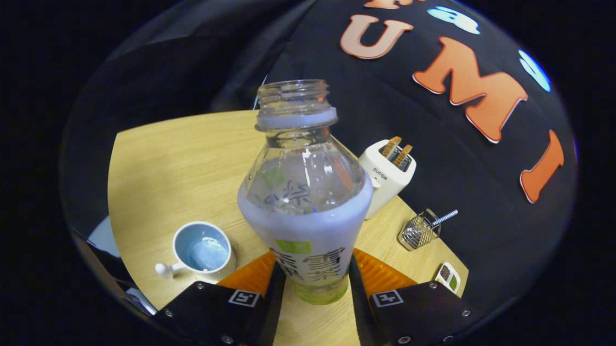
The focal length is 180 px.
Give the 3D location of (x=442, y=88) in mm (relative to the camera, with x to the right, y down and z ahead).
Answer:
(399, -302, 359)

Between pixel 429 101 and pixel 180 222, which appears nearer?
pixel 180 222

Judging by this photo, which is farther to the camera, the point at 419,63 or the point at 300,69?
the point at 300,69

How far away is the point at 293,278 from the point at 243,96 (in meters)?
1.090

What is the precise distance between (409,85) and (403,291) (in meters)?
0.614

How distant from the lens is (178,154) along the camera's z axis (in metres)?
0.359

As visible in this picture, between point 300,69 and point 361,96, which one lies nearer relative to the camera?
point 361,96

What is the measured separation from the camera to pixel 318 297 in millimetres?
122

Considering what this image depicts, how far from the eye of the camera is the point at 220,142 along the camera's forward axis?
455 mm

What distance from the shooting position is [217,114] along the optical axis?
0.578 m

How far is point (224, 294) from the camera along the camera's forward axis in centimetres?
6.4

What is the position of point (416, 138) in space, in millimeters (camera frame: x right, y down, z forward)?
(342, -128, 480)

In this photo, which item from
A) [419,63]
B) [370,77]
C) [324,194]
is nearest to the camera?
[324,194]

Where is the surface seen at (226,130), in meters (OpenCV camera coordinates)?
(-0.262, -0.158, 0.513)

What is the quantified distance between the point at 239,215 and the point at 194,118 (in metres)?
0.457

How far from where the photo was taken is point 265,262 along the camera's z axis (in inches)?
4.69

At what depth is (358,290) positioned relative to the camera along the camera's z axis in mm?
81

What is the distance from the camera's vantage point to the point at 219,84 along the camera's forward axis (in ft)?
2.440

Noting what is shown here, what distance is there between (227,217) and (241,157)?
197 mm

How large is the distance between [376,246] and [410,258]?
118mm

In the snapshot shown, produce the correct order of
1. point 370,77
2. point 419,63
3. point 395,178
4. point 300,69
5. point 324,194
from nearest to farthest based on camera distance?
1. point 324,194
2. point 395,178
3. point 419,63
4. point 370,77
5. point 300,69

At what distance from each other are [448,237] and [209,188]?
0.743 m

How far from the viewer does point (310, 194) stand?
0.067 m
